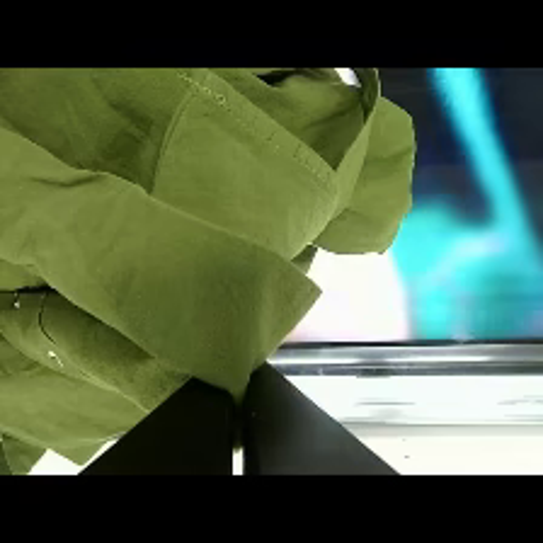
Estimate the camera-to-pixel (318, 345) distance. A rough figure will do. 0.40 m.
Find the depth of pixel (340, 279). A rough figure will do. 0.37 m.
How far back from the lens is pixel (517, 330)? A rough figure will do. 0.37 m.
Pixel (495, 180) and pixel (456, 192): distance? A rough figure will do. 0.02 m.
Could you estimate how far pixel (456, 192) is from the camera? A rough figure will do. 0.34 m.
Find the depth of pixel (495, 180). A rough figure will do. 0.34 m.
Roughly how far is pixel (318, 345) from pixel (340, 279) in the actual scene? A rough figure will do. 0.05 m.
